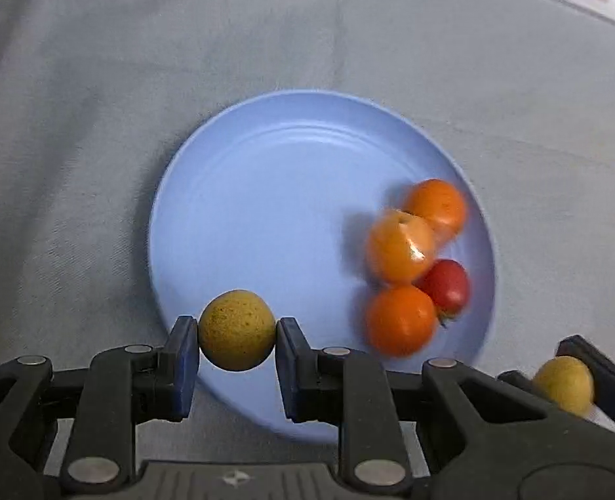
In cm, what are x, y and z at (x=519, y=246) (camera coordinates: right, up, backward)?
(14.7, 0.0, -31.6)

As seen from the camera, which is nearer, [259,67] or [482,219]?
[482,219]

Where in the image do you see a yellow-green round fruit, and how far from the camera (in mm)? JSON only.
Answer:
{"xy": [236, 330], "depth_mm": 127}

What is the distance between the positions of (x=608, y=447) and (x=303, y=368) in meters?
0.066

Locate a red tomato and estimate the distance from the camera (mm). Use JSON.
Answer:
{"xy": [449, 285], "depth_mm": 263}

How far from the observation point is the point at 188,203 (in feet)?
0.818

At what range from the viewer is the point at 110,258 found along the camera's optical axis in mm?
235

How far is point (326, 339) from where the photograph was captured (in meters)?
0.254

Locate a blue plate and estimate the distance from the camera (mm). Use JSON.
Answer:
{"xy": [254, 192], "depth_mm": 269}

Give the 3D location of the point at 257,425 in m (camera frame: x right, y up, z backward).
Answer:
(-0.023, -0.087, -0.231)

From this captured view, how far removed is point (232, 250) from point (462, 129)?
0.197 metres

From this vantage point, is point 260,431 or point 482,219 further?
point 482,219

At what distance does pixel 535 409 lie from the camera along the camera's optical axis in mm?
81

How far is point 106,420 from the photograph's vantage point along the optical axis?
0.071 m

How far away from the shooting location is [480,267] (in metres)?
0.279

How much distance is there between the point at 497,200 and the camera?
32.5 cm

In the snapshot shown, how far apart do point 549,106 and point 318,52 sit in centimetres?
21.0

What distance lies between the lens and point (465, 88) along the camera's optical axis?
35.6 centimetres

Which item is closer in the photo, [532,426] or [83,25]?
[532,426]

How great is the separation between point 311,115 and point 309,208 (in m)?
0.059
